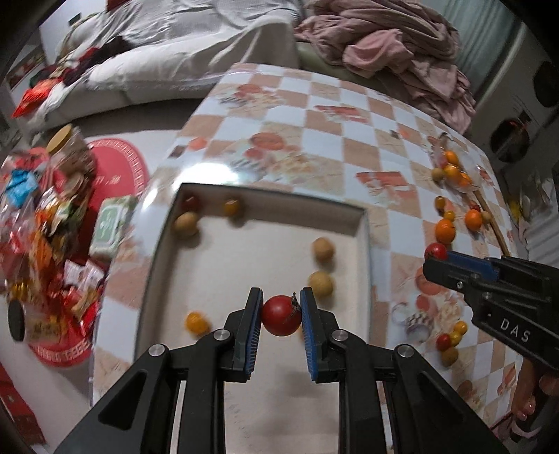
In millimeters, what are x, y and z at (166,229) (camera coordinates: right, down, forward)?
(-115, -9, 193)

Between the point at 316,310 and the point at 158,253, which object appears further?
the point at 158,253

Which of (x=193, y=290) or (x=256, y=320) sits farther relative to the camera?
(x=193, y=290)

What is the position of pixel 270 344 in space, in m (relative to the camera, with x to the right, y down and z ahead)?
(-0.010, 0.100, 0.186)

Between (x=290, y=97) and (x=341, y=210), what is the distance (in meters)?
0.28

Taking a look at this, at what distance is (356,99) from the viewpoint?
379 mm

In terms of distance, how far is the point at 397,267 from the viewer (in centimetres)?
23.8

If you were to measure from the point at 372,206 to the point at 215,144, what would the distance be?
23.8cm

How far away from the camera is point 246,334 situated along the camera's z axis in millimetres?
79

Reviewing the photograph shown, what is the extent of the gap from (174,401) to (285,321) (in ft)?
0.22

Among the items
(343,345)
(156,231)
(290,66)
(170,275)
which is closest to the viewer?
(343,345)

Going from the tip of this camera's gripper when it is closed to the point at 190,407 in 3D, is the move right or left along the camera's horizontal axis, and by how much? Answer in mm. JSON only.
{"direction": "left", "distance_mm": 26}

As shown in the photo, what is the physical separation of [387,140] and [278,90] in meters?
0.23

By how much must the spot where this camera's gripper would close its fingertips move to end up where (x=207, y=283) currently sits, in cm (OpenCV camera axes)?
(-7.4, 1.0, 7.3)

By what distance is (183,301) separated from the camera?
0.634ft

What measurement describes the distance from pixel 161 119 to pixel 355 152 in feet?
4.20

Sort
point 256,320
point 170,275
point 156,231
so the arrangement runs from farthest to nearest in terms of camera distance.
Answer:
point 156,231 → point 170,275 → point 256,320

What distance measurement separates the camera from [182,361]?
0.223ft

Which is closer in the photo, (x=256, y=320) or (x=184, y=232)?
(x=256, y=320)

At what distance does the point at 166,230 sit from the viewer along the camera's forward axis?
19.3 centimetres

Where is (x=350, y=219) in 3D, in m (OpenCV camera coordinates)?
(0.080, -0.022, 0.241)

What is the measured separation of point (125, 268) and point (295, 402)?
232 millimetres

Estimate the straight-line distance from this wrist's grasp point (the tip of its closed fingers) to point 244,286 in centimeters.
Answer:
8.6

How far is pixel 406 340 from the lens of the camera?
203mm

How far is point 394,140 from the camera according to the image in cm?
33.9

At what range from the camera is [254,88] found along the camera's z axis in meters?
0.36

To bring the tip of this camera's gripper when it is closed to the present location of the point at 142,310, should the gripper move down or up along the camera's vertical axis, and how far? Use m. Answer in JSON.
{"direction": "down", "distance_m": 0.030}
